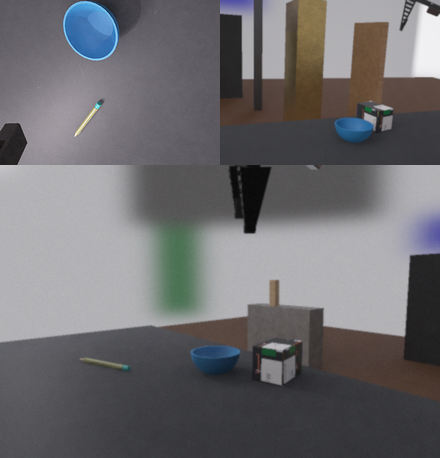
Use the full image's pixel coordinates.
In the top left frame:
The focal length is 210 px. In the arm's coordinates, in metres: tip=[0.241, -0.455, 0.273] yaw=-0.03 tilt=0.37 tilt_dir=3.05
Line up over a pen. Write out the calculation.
Pen: pixel (88, 118)
Spot straight below the gripper: (184, 9)
Error right in the image ~ -0.168 m
Error up in the image ~ -0.231 m
Image right, in the arm's axes = (cos(yaw), sin(yaw)) = (cos(-0.03), sin(-0.03)) = (1.000, -0.030)
Image up, in the arm's axes = (-sin(yaw), cos(yaw)) = (0.030, 1.000)
Move = error right * image right + error up * image up = -0.168 * (1.000, -0.030) + (-0.231) * (0.030, 1.000) = (-0.175, -0.226) m
Goal = tip + move = (0.241, -0.455) + (-0.175, -0.226) = (0.066, -0.681) m
Distance to move = sqrt((-0.175)**2 + (-0.226)**2) = 0.286 m
Lined up before moving (within 0.02 m)? 0.286 >= 0.02, so no
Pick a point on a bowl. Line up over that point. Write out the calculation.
Bowl: pixel (91, 30)
Spot straight below the gripper: (184, 9)
Error right in the image ~ -0.142 m
Error up in the image ~ -0.040 m
Image right, in the arm's axes = (cos(yaw), sin(yaw)) = (cos(-0.03), sin(-0.03)) = (1.000, -0.030)
Image up, in the arm's axes = (-sin(yaw), cos(yaw)) = (0.030, 1.000)
Move = error right * image right + error up * image up = -0.142 * (1.000, -0.030) + (-0.040) * (0.030, 1.000) = (-0.143, -0.036) m
Goal = tip + move = (0.241, -0.455) + (-0.143, -0.036) = (0.098, -0.491) m
Distance to move = sqrt((-0.143)**2 + (-0.036)**2) = 0.147 m
Lined up before moving (within 0.02 m)? 0.147 >= 0.02, so no
